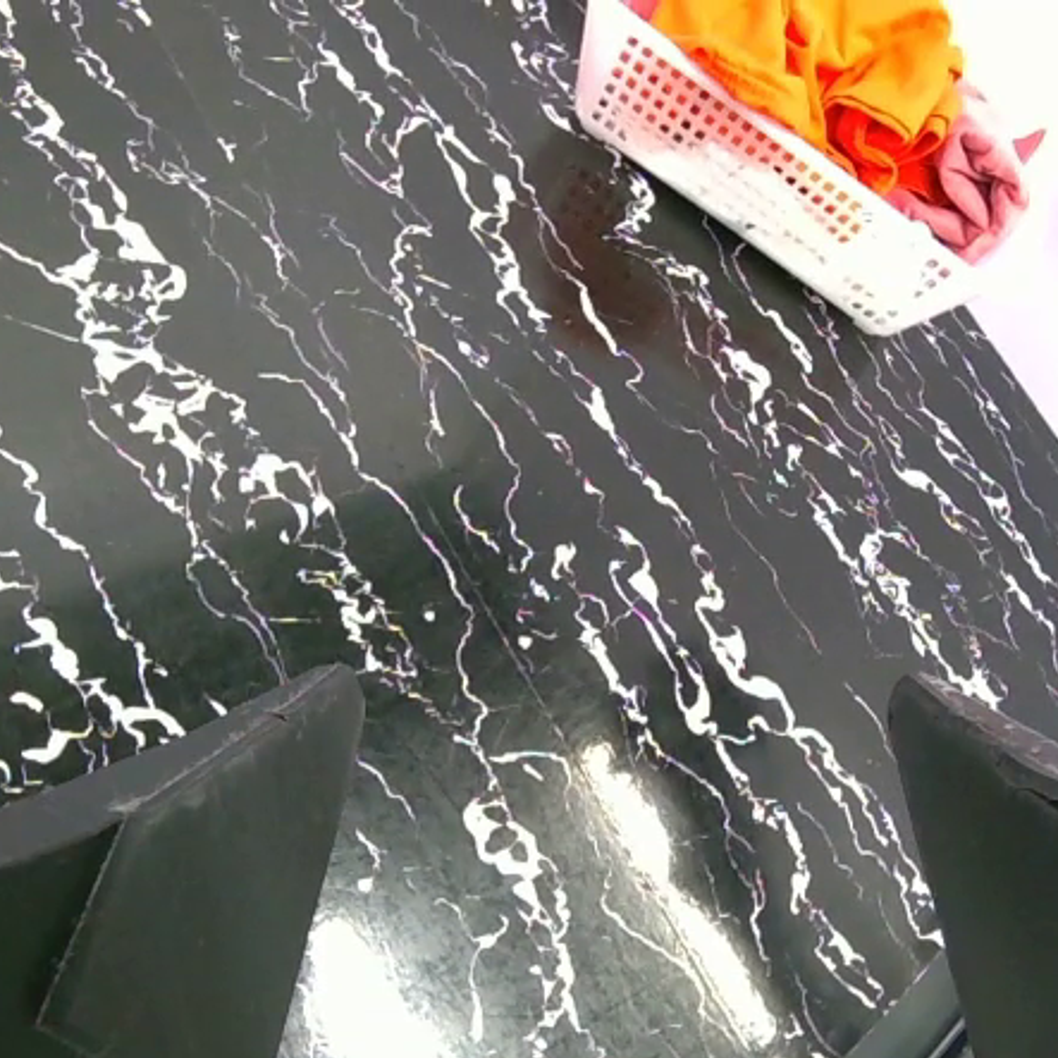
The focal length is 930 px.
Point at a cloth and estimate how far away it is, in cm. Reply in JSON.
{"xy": [975, 197], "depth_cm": 64.0}
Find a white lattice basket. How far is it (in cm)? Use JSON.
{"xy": [646, 101], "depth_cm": 57.6}
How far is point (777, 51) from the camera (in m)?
0.551
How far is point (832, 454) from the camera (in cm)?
61.7
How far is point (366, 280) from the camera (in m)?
0.505
